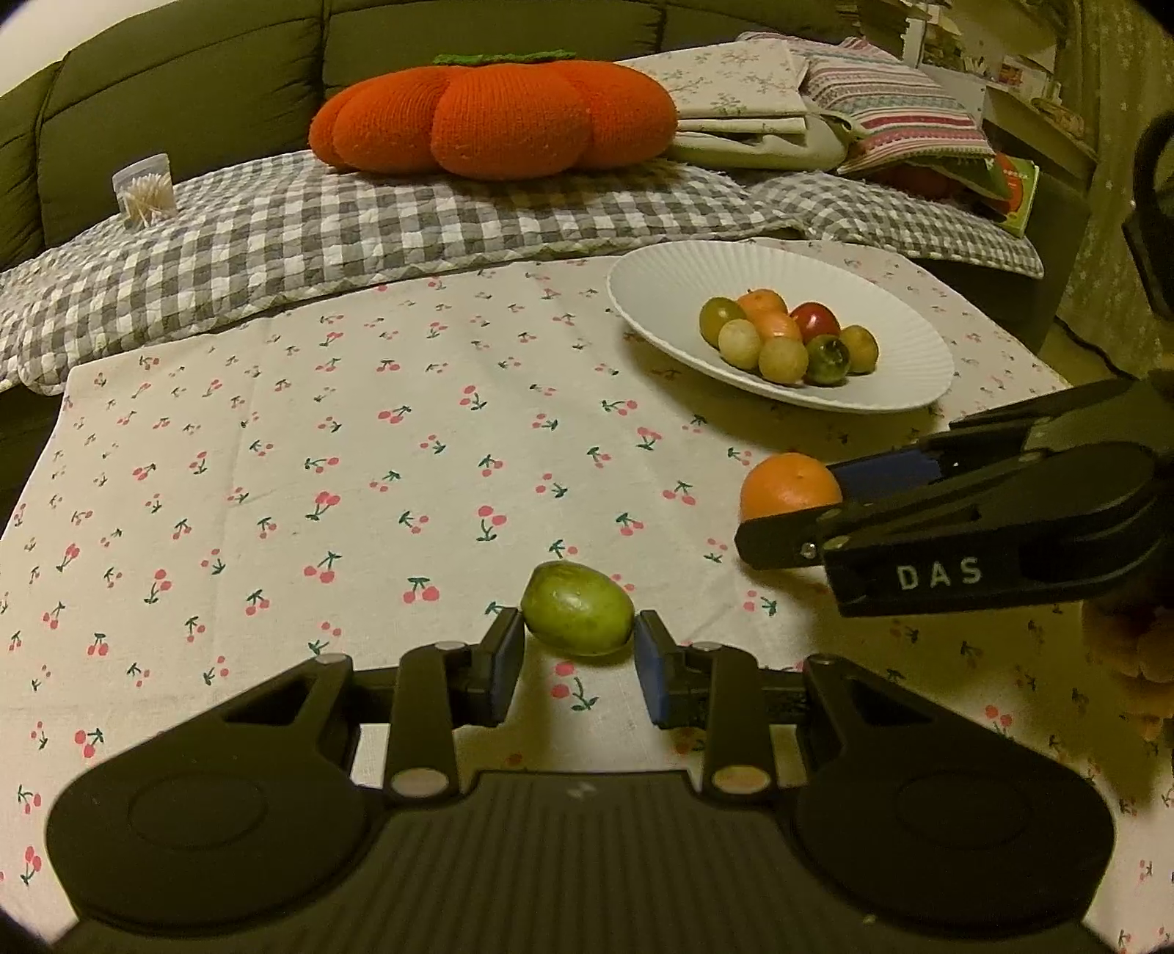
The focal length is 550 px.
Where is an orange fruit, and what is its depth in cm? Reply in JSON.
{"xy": [789, 481], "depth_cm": 19.0}
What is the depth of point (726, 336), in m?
0.275
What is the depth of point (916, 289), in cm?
41.9
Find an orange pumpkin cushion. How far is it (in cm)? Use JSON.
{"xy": [499, 120], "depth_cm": 34.1}
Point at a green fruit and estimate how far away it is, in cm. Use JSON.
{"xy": [572, 607], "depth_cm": 14.9}
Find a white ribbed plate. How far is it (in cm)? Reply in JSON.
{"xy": [658, 286], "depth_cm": 32.1}
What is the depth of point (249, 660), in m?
0.166
